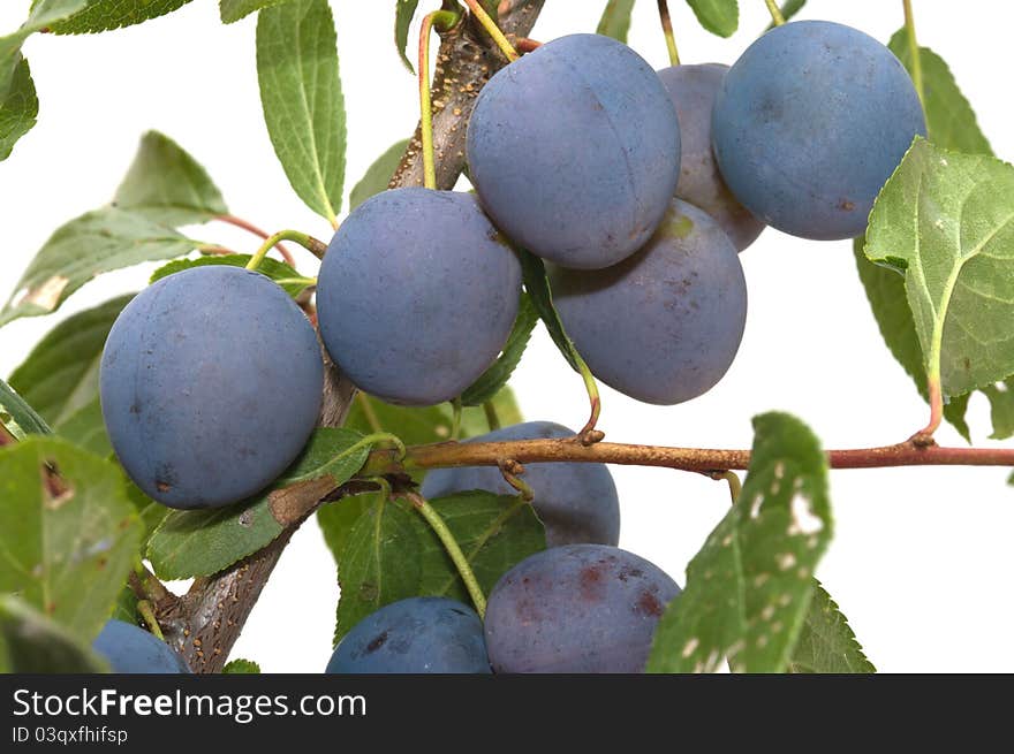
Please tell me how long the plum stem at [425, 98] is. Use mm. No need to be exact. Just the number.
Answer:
27
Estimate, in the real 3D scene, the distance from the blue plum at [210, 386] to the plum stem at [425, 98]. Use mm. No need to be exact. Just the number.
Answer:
59
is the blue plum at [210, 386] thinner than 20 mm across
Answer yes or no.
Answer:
no
